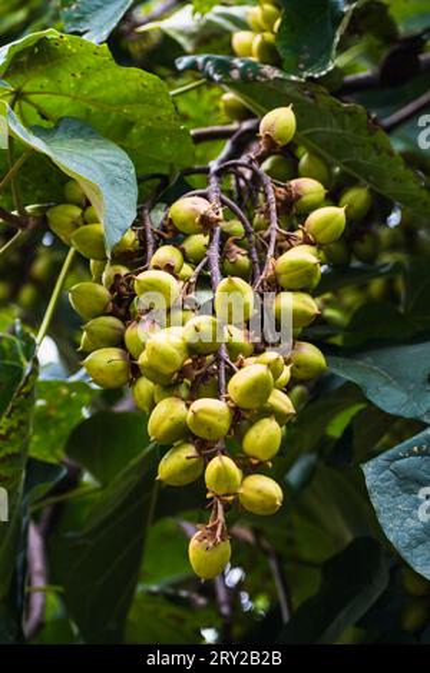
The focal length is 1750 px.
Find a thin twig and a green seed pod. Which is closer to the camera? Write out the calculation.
Thin twig: at (35, 583), depth ~ 175.9 cm
Green seed pod: at (234, 301), depth ~ 109.2 cm
Comparison: 109.2 < 175.9
Closer to the camera: green seed pod
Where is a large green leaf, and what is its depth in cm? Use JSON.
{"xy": [106, 550], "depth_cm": 156.9}
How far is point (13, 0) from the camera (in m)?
1.888
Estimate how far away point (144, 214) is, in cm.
121.4
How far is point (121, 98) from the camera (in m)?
1.275
